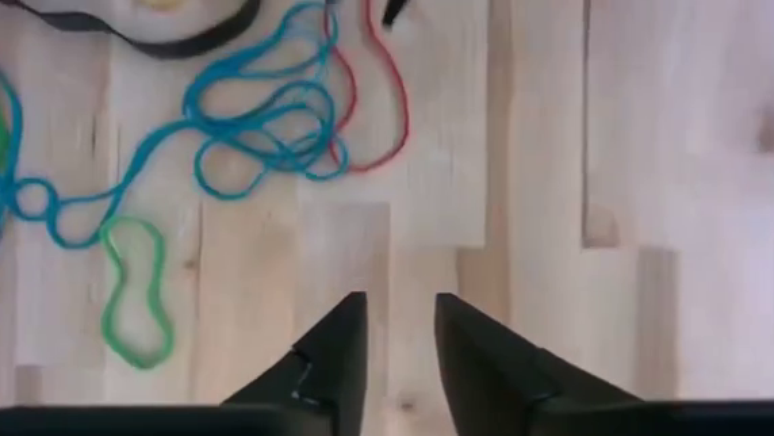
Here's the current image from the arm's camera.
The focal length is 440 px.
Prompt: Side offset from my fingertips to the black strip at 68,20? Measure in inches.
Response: With respect to the gripper tips, the lateral displacement of the black strip at 68,20 is 6.0 inches left.

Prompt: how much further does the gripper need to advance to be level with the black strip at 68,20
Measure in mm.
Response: For the fingertips to be even with the black strip at 68,20, the arm must advance 134 millimetres.

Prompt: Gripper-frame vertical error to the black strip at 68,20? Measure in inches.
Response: In the gripper's frame, the vertical correction needed to align with the black strip at 68,20 is 3.2 inches up.

